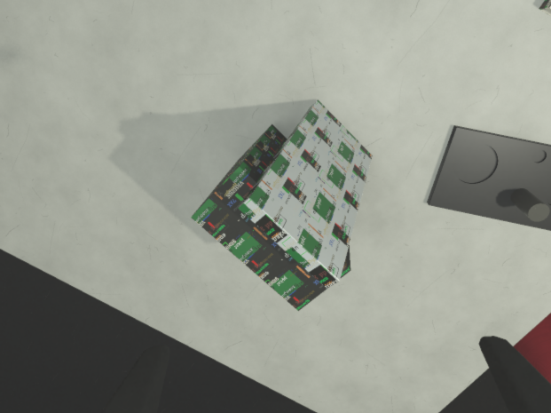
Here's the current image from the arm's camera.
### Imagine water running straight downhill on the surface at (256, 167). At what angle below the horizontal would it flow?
90°.

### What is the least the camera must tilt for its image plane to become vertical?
66°.

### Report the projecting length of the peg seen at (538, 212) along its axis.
47 mm.

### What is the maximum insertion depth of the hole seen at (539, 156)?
3 mm.

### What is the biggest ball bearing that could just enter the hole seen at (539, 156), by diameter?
15 mm.

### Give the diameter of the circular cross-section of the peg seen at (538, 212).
21 mm.

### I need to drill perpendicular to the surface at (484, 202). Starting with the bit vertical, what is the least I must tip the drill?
0°.

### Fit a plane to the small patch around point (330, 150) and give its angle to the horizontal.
76°.

